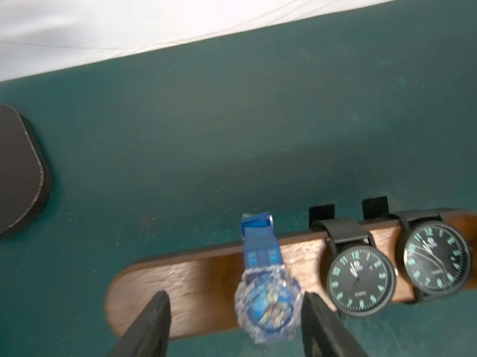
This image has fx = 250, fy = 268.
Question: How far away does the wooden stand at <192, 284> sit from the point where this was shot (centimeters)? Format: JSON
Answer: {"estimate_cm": 15.1}

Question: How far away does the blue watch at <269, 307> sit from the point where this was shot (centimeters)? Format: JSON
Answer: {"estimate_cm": 13.5}

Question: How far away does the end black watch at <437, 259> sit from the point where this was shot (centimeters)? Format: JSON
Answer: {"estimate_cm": 14.5}

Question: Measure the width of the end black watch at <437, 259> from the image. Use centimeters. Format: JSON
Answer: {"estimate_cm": 4.2}

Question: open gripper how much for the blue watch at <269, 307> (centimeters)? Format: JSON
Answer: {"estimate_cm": 3.0}

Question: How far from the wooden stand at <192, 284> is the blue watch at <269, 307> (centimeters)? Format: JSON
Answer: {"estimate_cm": 4.8}

